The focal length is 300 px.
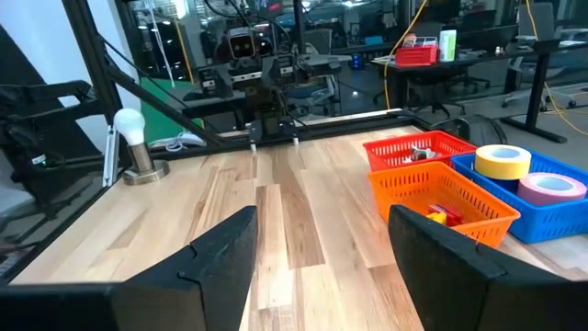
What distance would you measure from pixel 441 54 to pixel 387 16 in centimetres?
148.1

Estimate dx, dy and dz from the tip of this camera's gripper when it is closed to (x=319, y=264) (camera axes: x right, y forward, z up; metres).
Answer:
(0.012, 0.240, -0.098)

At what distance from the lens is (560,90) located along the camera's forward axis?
3.660 m

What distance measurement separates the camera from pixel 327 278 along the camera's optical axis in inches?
12.93

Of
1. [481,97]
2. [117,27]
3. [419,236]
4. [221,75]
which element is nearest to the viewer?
[419,236]

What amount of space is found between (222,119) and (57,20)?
2.128 m

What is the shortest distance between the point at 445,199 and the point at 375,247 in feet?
0.444

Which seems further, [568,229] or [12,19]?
[12,19]

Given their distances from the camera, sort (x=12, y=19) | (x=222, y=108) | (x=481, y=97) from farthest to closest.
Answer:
(x=481, y=97) > (x=12, y=19) > (x=222, y=108)

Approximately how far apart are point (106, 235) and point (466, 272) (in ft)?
1.718

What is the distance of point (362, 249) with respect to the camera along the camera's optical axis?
0.365 metres

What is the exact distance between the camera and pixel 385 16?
11.263 feet

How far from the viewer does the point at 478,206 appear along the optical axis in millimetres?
353

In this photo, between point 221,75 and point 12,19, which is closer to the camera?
point 221,75

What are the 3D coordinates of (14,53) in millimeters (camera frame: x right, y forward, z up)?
(-2099, 2164, 819)

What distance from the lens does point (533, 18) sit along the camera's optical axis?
2800 millimetres

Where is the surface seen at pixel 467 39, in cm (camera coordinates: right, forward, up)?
(135.4, 239.2, 101.7)

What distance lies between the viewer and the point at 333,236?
0.394 metres

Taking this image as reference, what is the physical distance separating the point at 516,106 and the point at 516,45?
45.75 inches

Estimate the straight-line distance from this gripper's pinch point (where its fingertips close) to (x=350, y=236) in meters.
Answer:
0.296

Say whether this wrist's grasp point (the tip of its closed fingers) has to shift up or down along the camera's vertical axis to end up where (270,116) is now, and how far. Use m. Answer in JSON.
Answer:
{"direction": "up", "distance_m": 0.139}

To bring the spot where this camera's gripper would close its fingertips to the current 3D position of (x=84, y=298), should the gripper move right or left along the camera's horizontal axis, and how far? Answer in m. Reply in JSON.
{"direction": "left", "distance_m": 0.036}

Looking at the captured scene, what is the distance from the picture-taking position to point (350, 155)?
64.6 centimetres

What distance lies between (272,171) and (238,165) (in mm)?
94

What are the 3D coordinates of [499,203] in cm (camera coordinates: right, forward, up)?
(21.8, 32.3, -4.2)

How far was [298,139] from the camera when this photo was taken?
76.2cm

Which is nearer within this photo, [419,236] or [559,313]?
[559,313]
